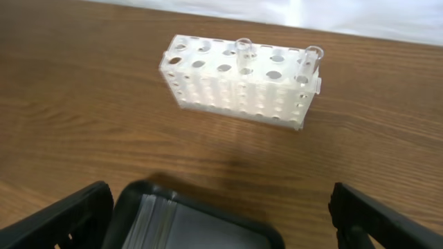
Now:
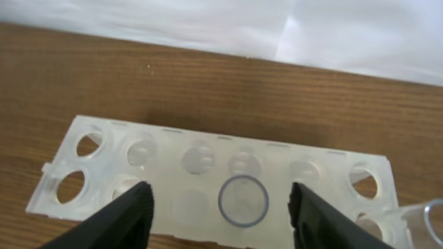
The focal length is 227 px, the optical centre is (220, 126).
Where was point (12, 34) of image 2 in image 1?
[121, 11]
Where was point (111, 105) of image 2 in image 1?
hidden
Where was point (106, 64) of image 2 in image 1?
[176, 28]
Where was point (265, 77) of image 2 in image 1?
[277, 35]
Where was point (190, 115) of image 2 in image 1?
hidden
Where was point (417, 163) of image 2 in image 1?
[371, 86]
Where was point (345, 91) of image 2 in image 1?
[332, 44]
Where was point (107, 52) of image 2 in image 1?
[177, 21]
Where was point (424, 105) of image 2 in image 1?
[388, 53]
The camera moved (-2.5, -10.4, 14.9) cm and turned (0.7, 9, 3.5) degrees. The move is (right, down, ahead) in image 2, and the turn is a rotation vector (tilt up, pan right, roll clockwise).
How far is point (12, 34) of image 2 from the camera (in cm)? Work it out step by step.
Same point in image 1: (121, 11)
Lens distortion: small
With the camera's turn undone = (121, 11) rotated by (-0.7, -9, -3.5) degrees = (68, 12)
Disparity in x = 68 - 12 = 56 px
Pixels from centre = 68 - 220 = -152 px
Depth = (focal length × move right - pixels from centre × move ahead) / disparity = (227 × (-2.5) - (-152) × 14.9) / 56 = (-567.5 - (-2264.8)) / 56 = 1697.3 / 56 = 30.3 cm
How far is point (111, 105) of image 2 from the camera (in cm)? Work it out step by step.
Same point in image 1: hidden, so can't triangulate
Estimated depth ≈ 24.8 cm
